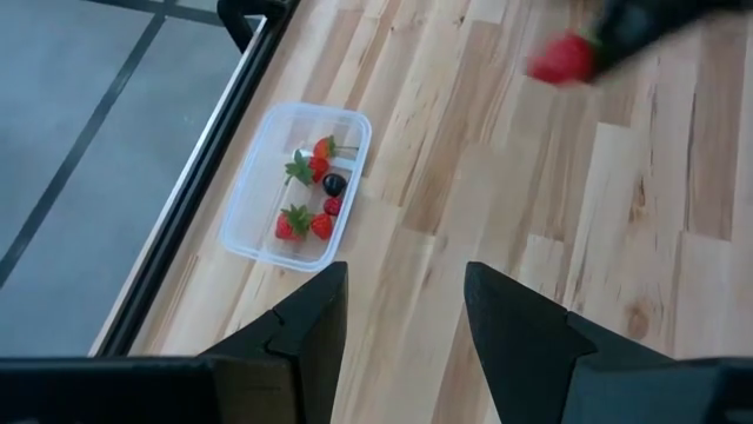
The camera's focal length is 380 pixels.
- Suppose someone at the camera is told the black frame rail at (x=171, y=225) is rightward of the red berry at (x=318, y=164). Were they told the truth?
- no
- With zero at the image's left edge, would a horizontal ruler reading at the dark berry at (x=333, y=183) exceed one at the black frame rail at (x=171, y=225)?
- yes
